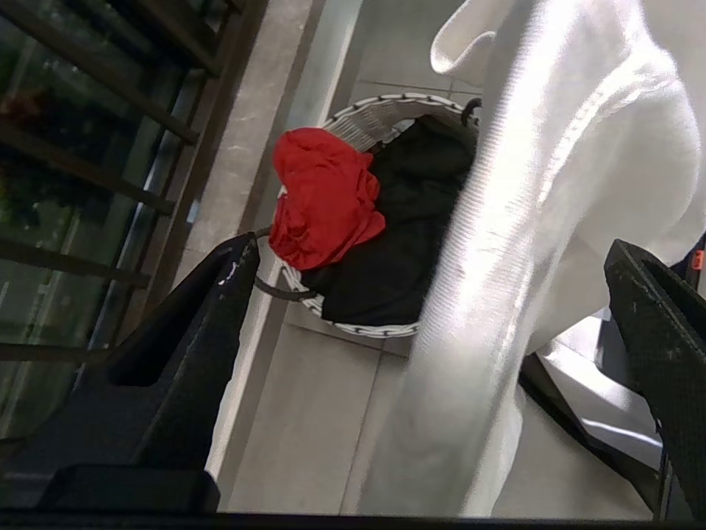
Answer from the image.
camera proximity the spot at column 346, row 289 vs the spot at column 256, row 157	the spot at column 346, row 289
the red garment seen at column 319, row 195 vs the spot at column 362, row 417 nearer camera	the red garment seen at column 319, row 195
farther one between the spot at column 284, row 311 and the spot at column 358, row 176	the spot at column 284, row 311
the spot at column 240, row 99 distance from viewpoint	848 mm
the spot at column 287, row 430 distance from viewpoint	1015 mm
